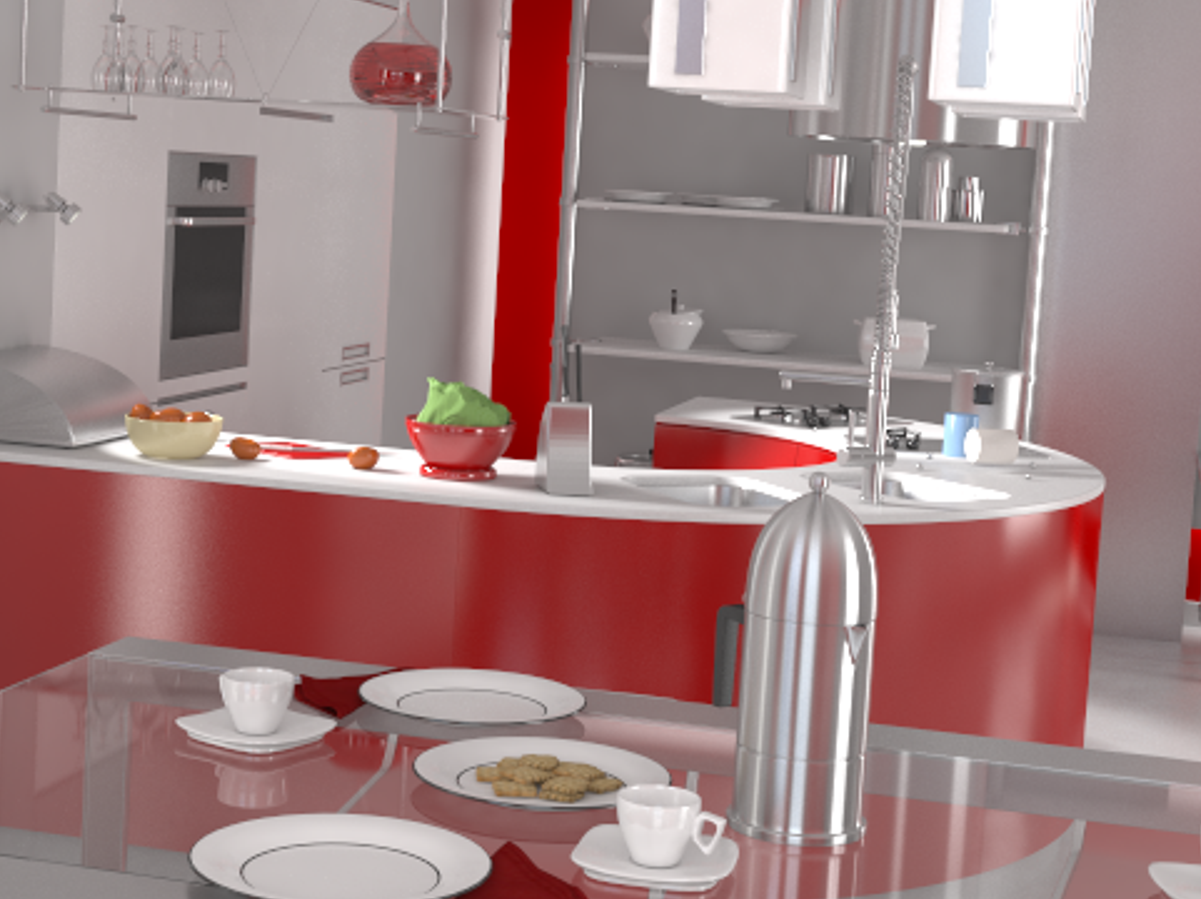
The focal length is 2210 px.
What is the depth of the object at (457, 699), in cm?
209.7
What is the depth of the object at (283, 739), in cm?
195.2
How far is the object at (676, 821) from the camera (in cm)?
163.5
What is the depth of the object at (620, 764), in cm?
184.5
